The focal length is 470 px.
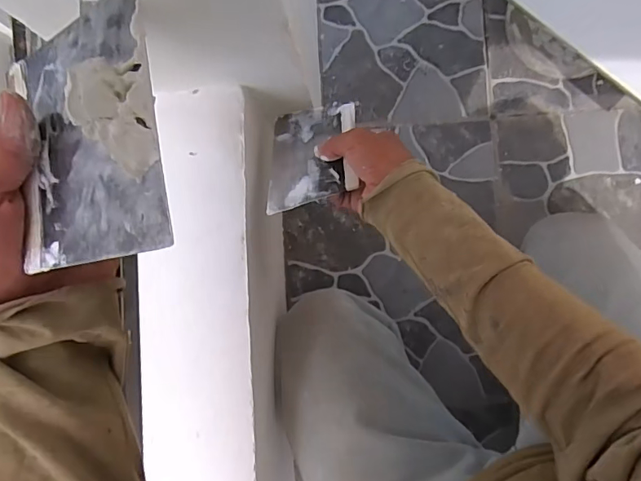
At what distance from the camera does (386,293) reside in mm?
676

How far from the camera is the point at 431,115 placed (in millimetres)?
690

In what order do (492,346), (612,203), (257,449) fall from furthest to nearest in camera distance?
(612,203) > (257,449) > (492,346)

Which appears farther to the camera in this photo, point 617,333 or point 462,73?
point 462,73

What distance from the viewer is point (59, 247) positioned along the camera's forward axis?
0.239 m

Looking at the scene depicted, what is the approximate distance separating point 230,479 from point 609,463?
31.9cm

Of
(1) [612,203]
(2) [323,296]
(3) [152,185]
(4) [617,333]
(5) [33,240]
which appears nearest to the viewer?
(3) [152,185]

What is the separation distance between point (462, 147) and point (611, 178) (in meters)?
0.212

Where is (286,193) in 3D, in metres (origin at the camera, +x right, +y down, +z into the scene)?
(-0.034, -0.048, 0.477)

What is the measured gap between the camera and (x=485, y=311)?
35.6 centimetres

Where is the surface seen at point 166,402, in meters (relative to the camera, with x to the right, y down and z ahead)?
(-0.151, 0.159, 0.461)

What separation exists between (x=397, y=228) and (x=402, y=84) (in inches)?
14.41

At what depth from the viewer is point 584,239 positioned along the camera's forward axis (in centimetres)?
52.9

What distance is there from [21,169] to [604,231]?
575 mm

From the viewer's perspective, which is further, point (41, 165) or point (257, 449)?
point (257, 449)

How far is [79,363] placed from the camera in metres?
0.269

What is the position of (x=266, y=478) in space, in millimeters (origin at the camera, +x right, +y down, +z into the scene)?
(-56, 245, 481)

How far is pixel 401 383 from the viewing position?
1.650 feet

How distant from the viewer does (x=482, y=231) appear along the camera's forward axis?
37.2 centimetres

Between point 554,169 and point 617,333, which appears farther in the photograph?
point 554,169

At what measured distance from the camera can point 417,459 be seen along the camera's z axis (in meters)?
0.442

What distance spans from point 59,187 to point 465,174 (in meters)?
0.559

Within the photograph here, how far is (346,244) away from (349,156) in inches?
10.35
